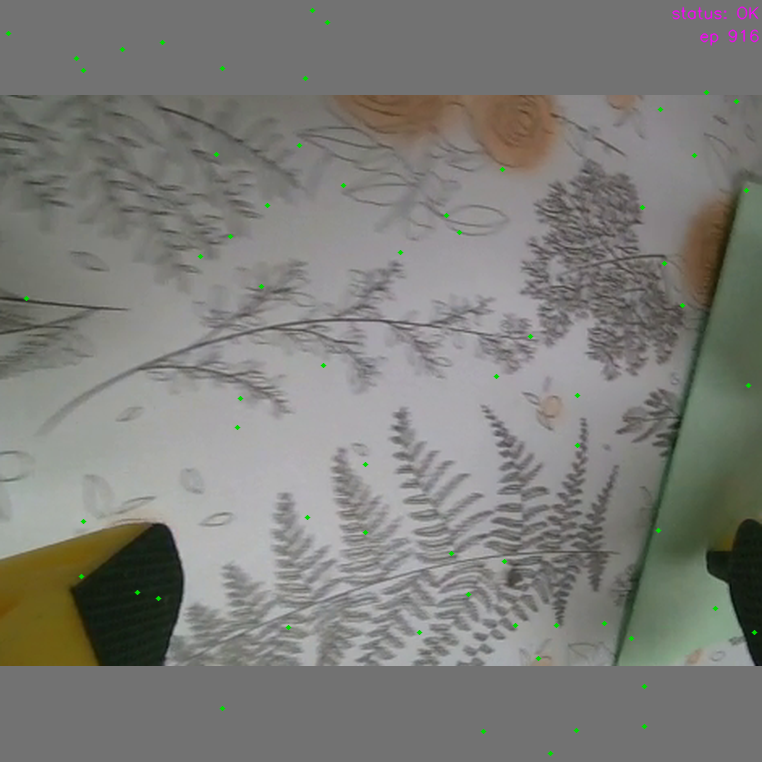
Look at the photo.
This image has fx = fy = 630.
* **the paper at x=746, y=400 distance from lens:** 26.6 cm.
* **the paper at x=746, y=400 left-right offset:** Right by 12.6 cm.
